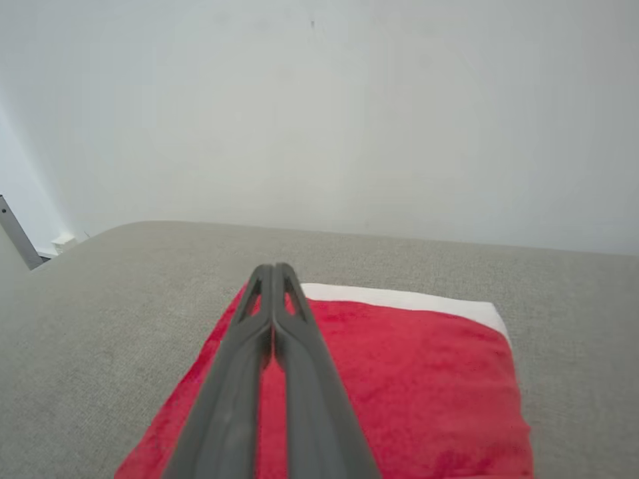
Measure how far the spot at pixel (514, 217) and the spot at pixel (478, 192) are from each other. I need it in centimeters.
Around 5.9 centimeters, point to point.
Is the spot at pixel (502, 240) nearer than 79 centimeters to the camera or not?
yes
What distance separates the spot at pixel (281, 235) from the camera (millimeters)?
Close to 418 millimeters.
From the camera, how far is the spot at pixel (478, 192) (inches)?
I'd estimate 18.9 inches.
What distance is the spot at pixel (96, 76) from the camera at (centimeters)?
About 62.8 centimeters from the camera.
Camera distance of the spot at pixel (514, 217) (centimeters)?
Estimated at 48.0 centimeters.
